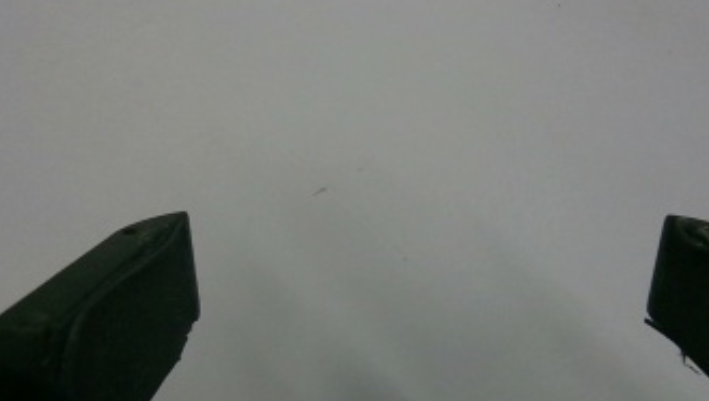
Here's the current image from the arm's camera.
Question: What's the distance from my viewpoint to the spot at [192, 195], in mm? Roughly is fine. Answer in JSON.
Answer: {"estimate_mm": 176}

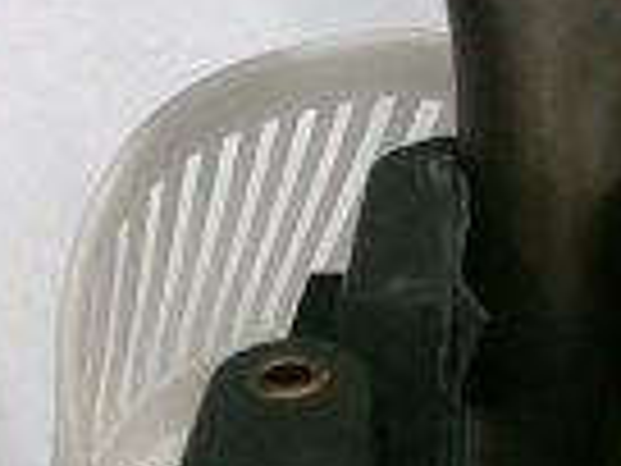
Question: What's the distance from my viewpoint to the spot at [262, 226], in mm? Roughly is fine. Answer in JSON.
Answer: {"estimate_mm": 167}

